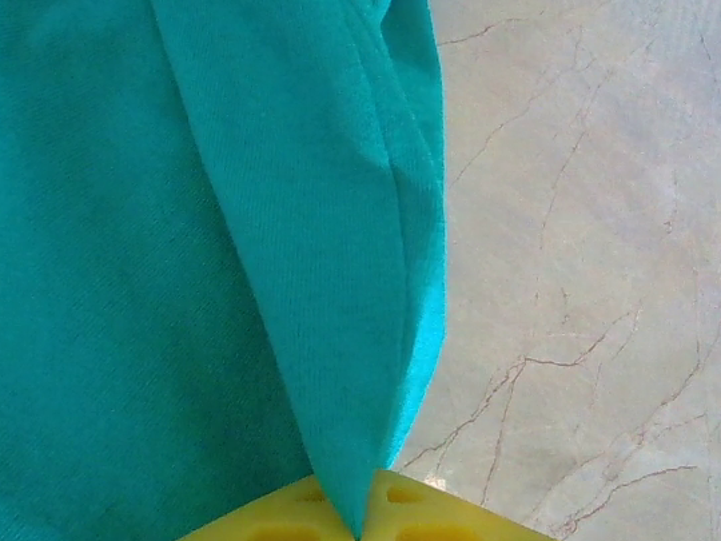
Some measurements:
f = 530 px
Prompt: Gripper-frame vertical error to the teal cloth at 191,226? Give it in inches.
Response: 1.7 up

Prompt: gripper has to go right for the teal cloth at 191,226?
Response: No.

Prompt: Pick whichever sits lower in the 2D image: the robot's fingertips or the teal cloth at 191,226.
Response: The robot's fingertips.

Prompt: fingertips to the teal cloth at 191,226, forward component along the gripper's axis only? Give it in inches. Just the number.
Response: 1.0

